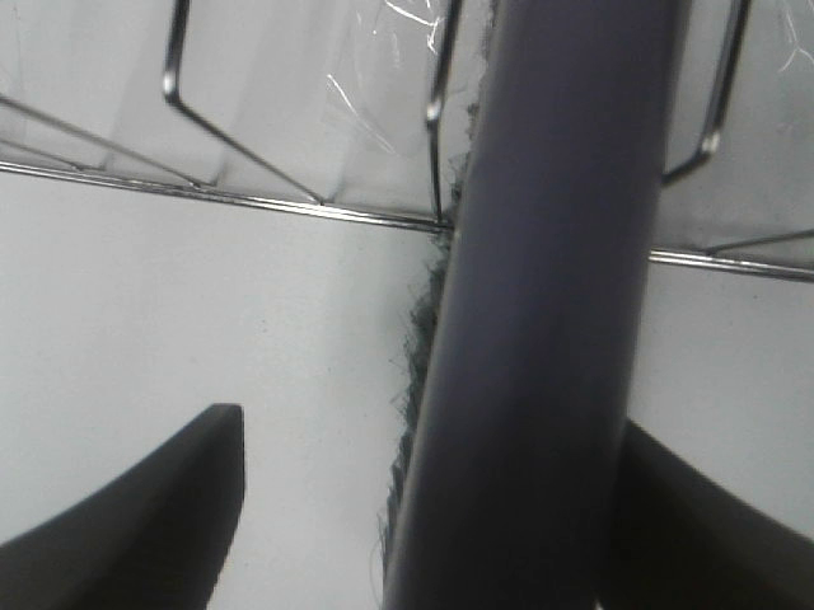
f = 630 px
- how much to nudge the hand left or right for the brush handle at 547,305
Tell me briefly.
- Approximately 0.8 in to the right.
- Up or down in the image to point at the brush handle at 547,305? Tell me briefly.
- I'd say up.
